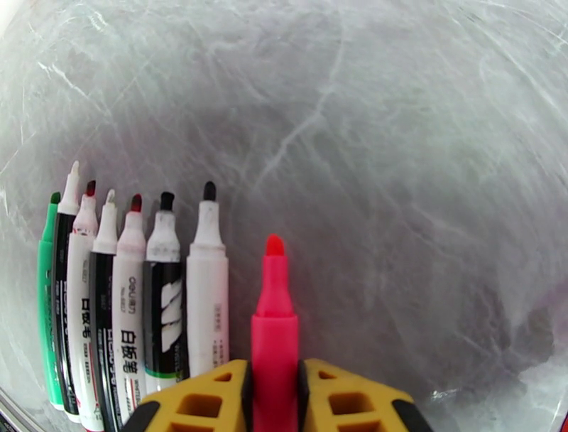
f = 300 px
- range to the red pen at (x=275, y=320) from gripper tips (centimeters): 2.1
